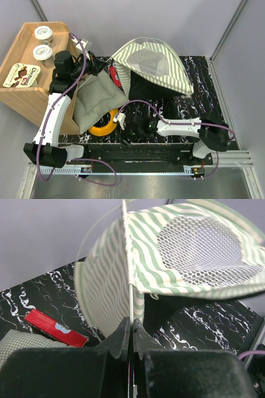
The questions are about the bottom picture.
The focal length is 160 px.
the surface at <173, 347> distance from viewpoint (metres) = 0.560
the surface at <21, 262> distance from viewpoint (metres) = 0.510
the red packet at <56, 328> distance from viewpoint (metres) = 0.460
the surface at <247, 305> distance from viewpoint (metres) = 0.799
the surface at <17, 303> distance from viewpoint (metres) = 0.522
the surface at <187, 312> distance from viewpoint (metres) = 0.659
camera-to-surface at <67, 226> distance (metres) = 0.535
